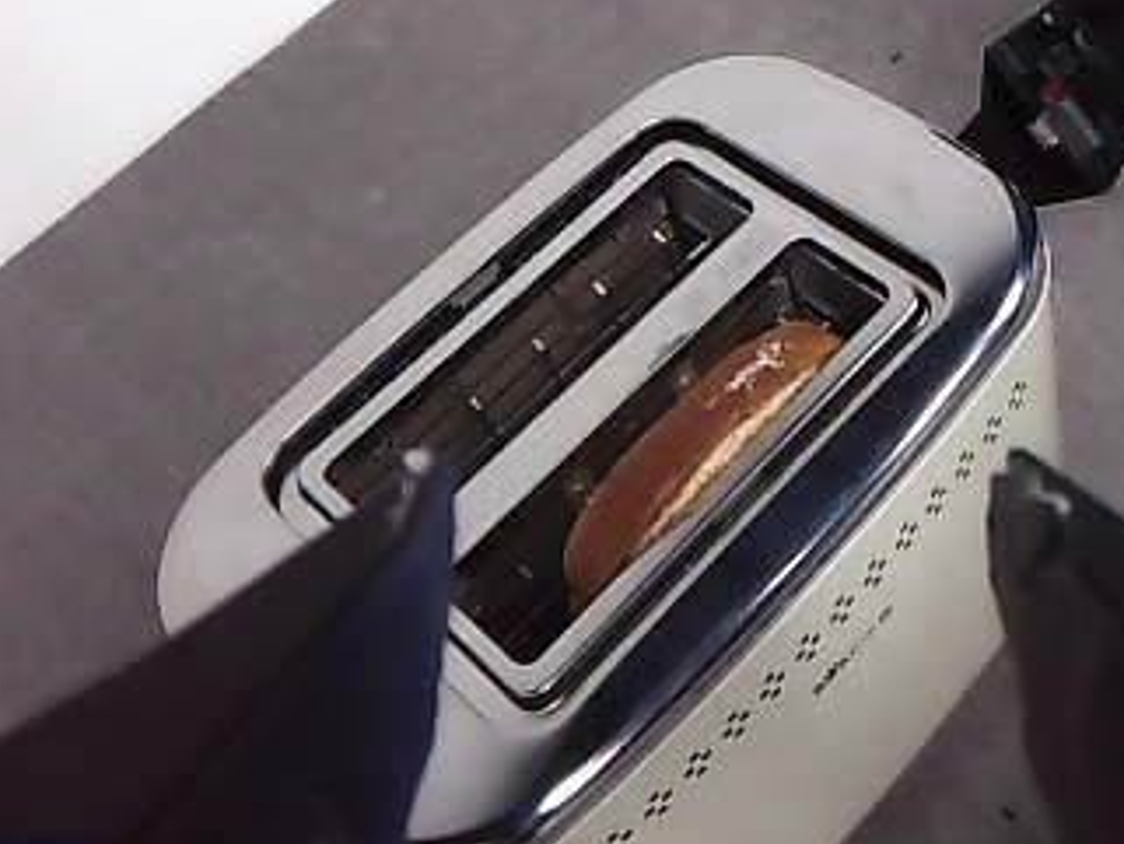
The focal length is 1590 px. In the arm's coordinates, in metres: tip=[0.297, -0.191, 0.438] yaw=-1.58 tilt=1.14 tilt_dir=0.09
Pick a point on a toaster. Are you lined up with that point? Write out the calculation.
Toaster: at (737, 751)
Where the gripper would land if lowered vertically: below the image
Error right in the image ~ -0.061 m
Error up in the image ~ 0.117 m
Image right, in the arm's axes = (cos(yaw), sin(yaw)) = (cos(-1.58), sin(-1.58)) = (-0.009, -1.000)
Image up, in the arm's axes = (-sin(yaw), cos(yaw)) = (1.000, -0.009)
Move = error right * image right + error up * image up = -0.061 * (-0.009, -1.000) + 0.117 * (1.000, -0.009) = (0.118, 0.060) m
Goal = tip + move = (0.297, -0.191) + (0.118, 0.060) = (0.415, -0.131) m
Distance to move = sqrt(0.118**2 + 0.060**2) = 0.132 m
Lined up (within 0.02 m)? 0.132 >= 0.02, so no
